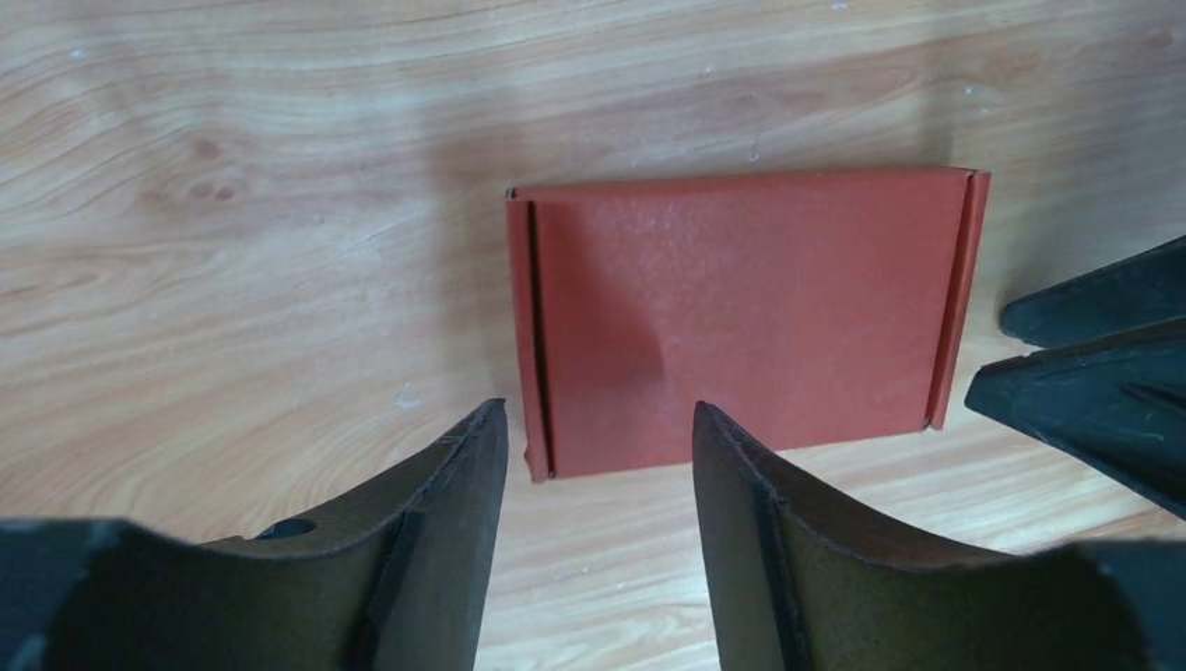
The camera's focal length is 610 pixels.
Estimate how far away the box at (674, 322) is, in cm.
17.3
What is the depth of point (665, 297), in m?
0.158
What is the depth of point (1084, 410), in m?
0.152
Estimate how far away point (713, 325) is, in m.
0.163
